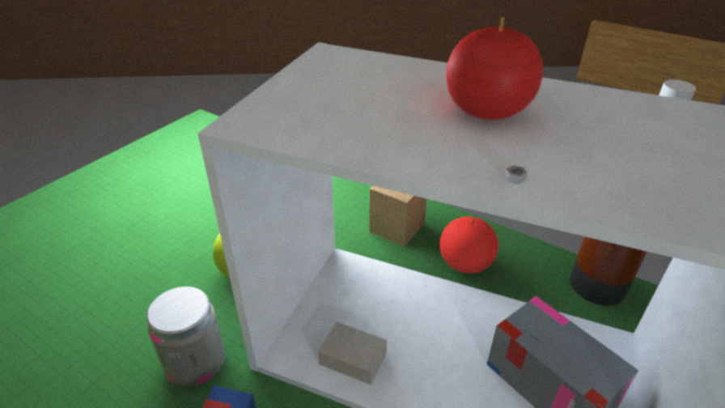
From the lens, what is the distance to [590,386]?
1.626 ft

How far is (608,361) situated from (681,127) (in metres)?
0.245

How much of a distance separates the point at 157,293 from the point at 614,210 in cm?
59.3

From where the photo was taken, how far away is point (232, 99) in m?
2.771

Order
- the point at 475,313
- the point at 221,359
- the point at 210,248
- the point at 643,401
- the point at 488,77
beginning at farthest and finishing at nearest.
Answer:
the point at 210,248 → the point at 475,313 → the point at 221,359 → the point at 643,401 → the point at 488,77

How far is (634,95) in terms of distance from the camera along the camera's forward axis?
46.8 centimetres

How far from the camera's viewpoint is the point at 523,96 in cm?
39.4

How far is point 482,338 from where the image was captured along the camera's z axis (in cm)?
63.0

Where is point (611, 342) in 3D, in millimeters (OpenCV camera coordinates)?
(307, 170, 626)

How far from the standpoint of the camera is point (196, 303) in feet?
1.830

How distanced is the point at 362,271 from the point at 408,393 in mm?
197

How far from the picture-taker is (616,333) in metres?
0.636

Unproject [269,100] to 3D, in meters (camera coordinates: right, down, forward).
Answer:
(-0.084, -0.093, 0.458)

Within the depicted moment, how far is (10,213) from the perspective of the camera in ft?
2.756

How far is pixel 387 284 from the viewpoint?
2.301 ft

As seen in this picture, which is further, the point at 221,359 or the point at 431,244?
the point at 431,244

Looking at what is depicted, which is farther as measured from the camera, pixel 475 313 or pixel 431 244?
pixel 431 244

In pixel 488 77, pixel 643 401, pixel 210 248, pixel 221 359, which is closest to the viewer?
pixel 488 77

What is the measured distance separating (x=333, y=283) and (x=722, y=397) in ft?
1.483

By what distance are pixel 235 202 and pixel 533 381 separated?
0.362 m

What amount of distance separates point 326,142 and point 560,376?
1.088 ft

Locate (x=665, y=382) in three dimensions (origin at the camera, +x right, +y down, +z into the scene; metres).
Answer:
(0.290, 0.171, 0.485)

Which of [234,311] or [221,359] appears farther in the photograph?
[234,311]
